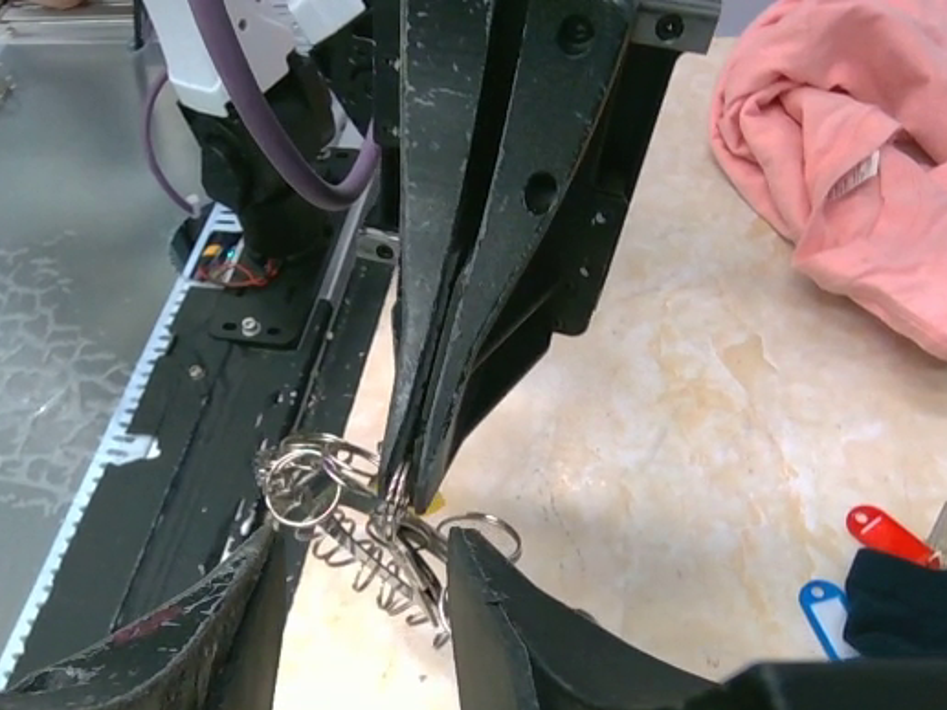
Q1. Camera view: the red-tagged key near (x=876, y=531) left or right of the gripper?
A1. right

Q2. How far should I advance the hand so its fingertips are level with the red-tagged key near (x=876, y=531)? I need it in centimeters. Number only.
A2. 13.0

